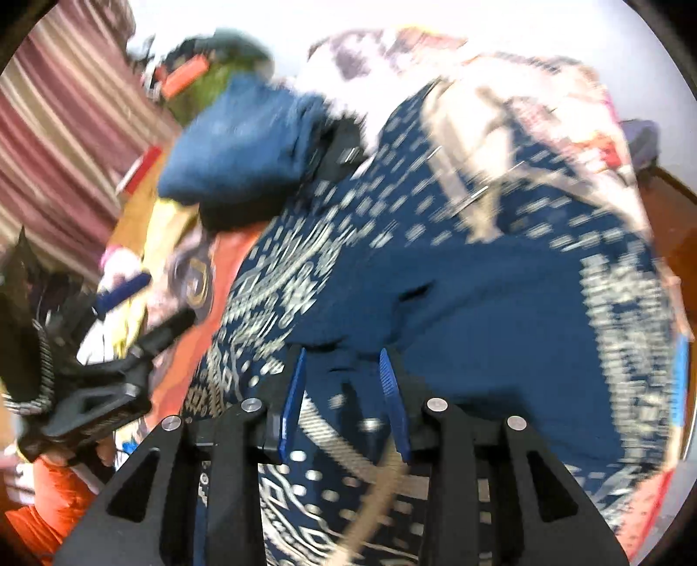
<question>Kindly provide the distance between pixel x=409, y=151 and pixel x=410, y=477.
A. 7 centimeters B. 14 centimeters C. 4 centimeters D. 28 centimeters</question>
<answer>D. 28 centimeters</answer>
<question>How much distance separates the camera from pixel x=410, y=477?
A. 12 centimeters B. 8 centimeters</question>
<answer>A. 12 centimeters</answer>
<question>What's the distance from my viewpoint to pixel x=171, y=204?
A. 42 centimeters B. 141 centimeters C. 23 centimeters D. 77 centimeters</question>
<answer>A. 42 centimeters</answer>
<question>Tell me the distance between the camera and pixel x=409, y=151.
A. 25 centimeters B. 41 centimeters C. 15 centimeters</question>
<answer>A. 25 centimeters</answer>
<question>need distance pixel x=167, y=248 to pixel x=171, y=204
A. 41 centimeters B. 9 centimeters C. 20 centimeters</question>
<answer>B. 9 centimeters</answer>
<question>How far does pixel x=410, y=94 lie from the point of view of this shot?
A. 18 centimeters B. 34 centimeters</question>
<answer>B. 34 centimeters</answer>
<question>camera-to-pixel x=431, y=65 minus camera-to-pixel x=269, y=236?
A. 5 centimeters B. 3 centimeters C. 10 centimeters</question>
<answer>C. 10 centimeters</answer>
<question>What distance separates pixel x=167, y=248 from the camera?
A. 25 centimeters B. 16 centimeters C. 63 centimeters D. 40 centimeters</question>
<answer>D. 40 centimeters</answer>
